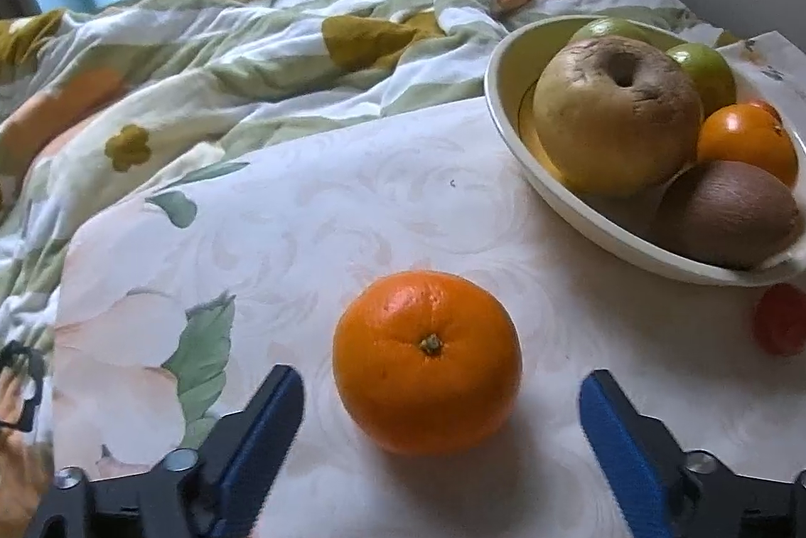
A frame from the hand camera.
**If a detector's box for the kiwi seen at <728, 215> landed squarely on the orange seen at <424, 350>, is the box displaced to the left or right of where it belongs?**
Left.

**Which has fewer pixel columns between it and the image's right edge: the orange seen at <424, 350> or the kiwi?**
The kiwi.

